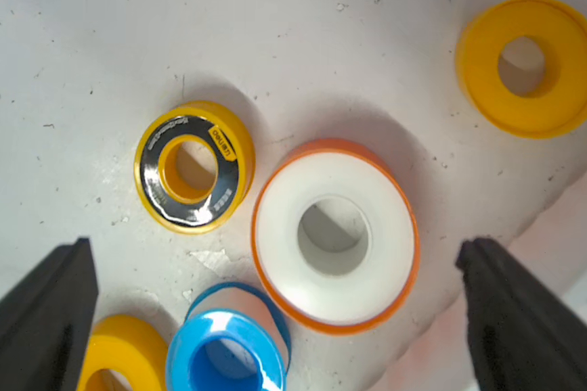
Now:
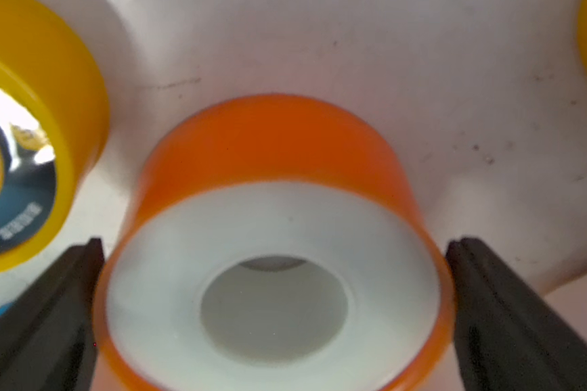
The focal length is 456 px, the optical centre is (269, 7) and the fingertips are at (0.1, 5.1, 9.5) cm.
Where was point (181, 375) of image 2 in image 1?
[290, 283]
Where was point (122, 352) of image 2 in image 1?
[262, 267]
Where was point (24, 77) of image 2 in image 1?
[227, 125]
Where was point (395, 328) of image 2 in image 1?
[394, 245]
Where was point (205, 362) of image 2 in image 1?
[303, 273]
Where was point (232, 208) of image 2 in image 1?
[308, 168]
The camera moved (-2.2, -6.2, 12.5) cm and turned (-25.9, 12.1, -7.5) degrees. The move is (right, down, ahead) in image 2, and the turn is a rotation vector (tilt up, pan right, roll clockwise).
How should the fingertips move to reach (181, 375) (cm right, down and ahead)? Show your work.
In image 1: (290, 283)
Lens distortion: small
Corrected for the turn = (290, 283) rotated by (25.9, -12.1, 7.5) degrees = (176, 46)
Disparity in y = 46 - 375 = -329 px
Pixels from centre = 46 - 7 = 39 px
Depth = (focal length × move down - pixels from centre × move ahead) / disparity = (456 × (-6.2) - 39 × 12.5) / (-329) = (-2827.2 - 487.5) / (-329) = -3314.7 / (-329) = 10.1 cm
Right of the camera ≈ -1.9 cm
Down from the camera ≈ 7.6 cm
From the fingertips = (right, down, depth) - fingertips = (-1.9, 7.6, 10.1) - (0.1, 5.1, 9.5) = (-2.0, 2.5, 0.6) cm
Between the fingers? no
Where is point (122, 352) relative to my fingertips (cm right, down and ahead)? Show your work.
In image 1: (262, 267)
Lens distortion: small
Corrected for the turn = (262, 267) rotated by (25.9, -12.1, 7.5) degrees = (152, 32)
Disparity in y = 32 - 352 = -320 px
Pixels from centre = 32 - 7 = 25 px
Depth = (focal length × move down - pixels from centre × move ahead) / disparity = (456 × (-6.2) - 25 × 12.5) / (-320) = (-2827.2 - 312.5) / (-320) = -3139.7 / (-320) = 9.8 cm
Right of the camera ≈ -3.2 cm
Down from the camera ≈ 7.0 cm
From the fingertips = (right, down, depth) - fingertips = (-3.2, 7.0, 9.8) - (0.1, 5.1, 9.5) = (-3.3, 1.9, 0.3) cm
Between the fingers? no
